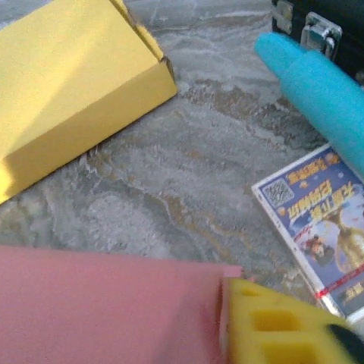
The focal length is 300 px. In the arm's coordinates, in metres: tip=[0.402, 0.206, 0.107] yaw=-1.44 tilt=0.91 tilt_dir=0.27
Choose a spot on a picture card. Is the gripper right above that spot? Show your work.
Picture card: at (347, 227)
Spot straight below the gripper: (241, 309)
Offset right in the picture ≈ 0.063 m
Offset up in the picture ≈ 0.038 m
Picture right, in the arm's axes = (cos(yaw), sin(yaw)) = (cos(-1.44), sin(-1.44)) = (0.130, -0.991)
Picture up, in the arm's axes = (-sin(yaw), cos(yaw)) = (0.991, 0.130)
Move = offset right × picture right + offset up × picture up = 0.063 × (0.130, -0.991) + 0.038 × (0.991, 0.130) = (0.046, -0.057) m
Goal = tip + move = (0.402, 0.206) + (0.046, -0.057) = (0.448, 0.149) m
Length of the move = √(0.046² + (-0.057)²) = 0.073 m
Lined up (within 0.02 m)? 0.073 ≥ 0.02, so no
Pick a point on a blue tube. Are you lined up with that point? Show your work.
Blue tube: at (356, 120)
Spot straight below the gripper: (241, 309)
Offset right in the picture ≈ 0.071 m
Offset up in the picture ≈ 0.089 m
Picture right, in the arm's axes = (cos(yaw), sin(yaw)) = (cos(-1.44), sin(-1.44)) = (0.130, -0.991)
Picture up, in the arm's axes = (-sin(yaw), cos(yaw)) = (0.991, 0.130)
Move = offset right × picture right + offset up × picture up = 0.071 × (0.130, -0.991) + 0.089 × (0.991, 0.130) = (0.097, -0.059) m
Goal = tip + move = (0.402, 0.206) + (0.097, -0.059) = (0.499, 0.147) m
Length of the move = √(0.097² + (-0.059)²) = 0.114 m
Lined up (within 0.02 m)? 0.114 ≥ 0.02, so no
